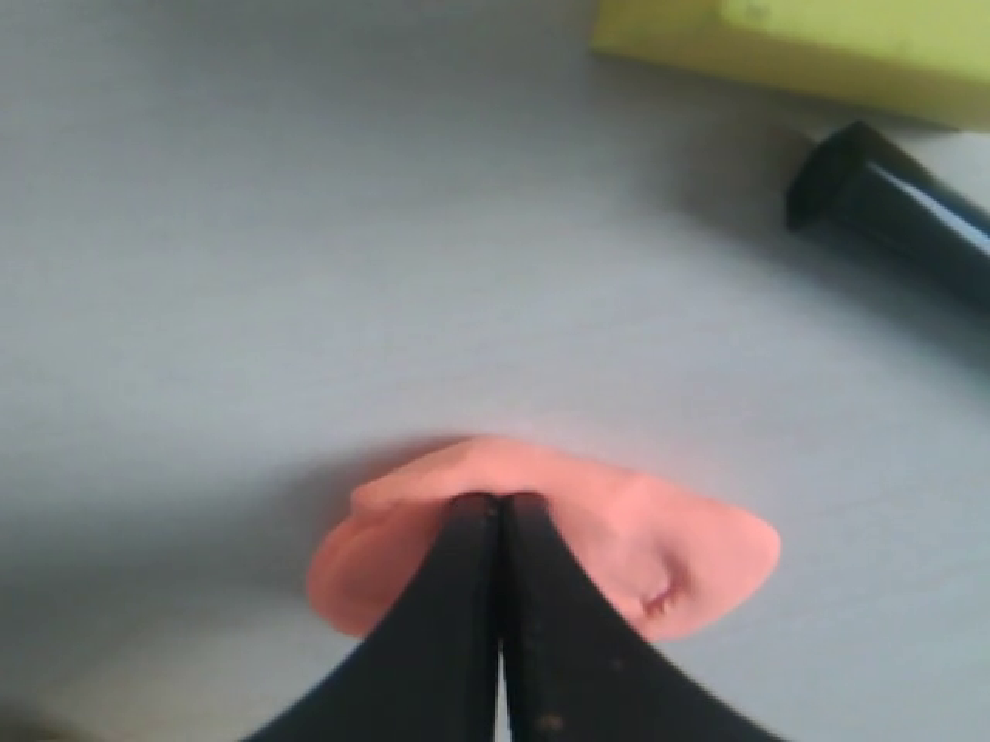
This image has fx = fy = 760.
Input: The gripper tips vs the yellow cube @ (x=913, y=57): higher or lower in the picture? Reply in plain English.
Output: The gripper tips are lower in the picture.
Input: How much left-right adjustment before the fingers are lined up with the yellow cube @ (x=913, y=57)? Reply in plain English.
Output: I'd say 0.045 m right.
